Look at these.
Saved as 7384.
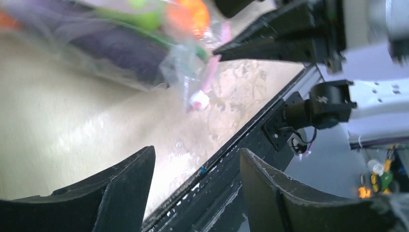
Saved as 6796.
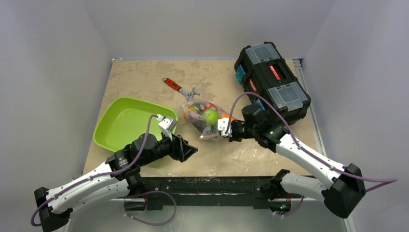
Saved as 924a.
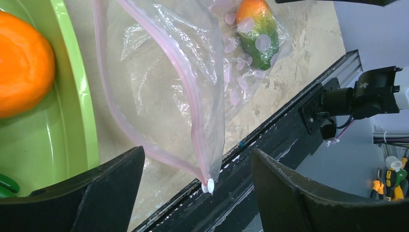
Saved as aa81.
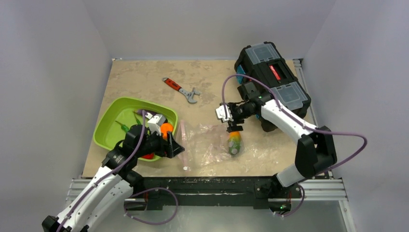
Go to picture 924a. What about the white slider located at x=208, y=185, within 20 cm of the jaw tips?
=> Yes
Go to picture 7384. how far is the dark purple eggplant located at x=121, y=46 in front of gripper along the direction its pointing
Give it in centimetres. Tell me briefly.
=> Close to 12.5 cm.
